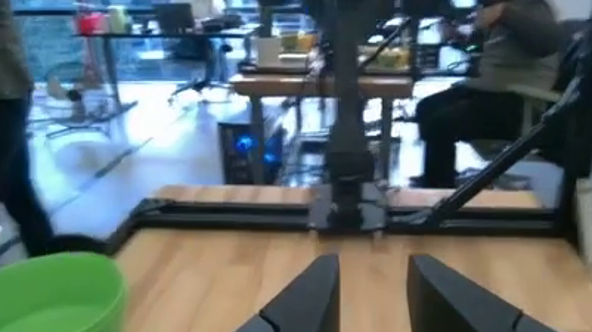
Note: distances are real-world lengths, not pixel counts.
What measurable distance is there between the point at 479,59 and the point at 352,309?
2.028 m

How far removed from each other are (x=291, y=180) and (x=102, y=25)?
9.541 ft

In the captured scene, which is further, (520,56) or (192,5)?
(192,5)

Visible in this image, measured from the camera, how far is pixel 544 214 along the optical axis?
31.20 inches

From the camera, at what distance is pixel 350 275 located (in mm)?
687

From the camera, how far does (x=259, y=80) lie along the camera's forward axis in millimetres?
2112

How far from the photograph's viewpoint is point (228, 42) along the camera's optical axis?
186.30 inches

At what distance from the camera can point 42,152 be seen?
158.02 inches

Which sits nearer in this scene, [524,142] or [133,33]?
[524,142]

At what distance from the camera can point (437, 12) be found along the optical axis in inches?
19.23

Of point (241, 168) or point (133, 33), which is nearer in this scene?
point (241, 168)

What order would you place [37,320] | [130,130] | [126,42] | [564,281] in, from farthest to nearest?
1. [126,42]
2. [130,130]
3. [564,281]
4. [37,320]

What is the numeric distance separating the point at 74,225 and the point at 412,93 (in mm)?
2008

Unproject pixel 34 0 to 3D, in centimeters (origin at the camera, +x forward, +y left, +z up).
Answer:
(467.8, 239.6, 151.8)

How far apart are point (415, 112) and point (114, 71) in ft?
11.192

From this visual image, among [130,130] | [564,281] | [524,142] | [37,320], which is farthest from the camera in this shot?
[130,130]

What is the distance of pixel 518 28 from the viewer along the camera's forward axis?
6.949ft

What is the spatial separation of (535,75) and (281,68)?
3.975ft

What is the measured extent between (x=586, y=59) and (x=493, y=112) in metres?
1.771

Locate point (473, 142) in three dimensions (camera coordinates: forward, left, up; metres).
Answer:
(2.424, -0.921, 0.122)

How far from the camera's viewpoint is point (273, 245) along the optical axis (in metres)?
0.778

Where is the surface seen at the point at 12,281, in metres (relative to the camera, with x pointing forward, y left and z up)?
(0.376, 0.216, -0.089)

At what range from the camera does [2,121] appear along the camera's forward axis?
1.578 m
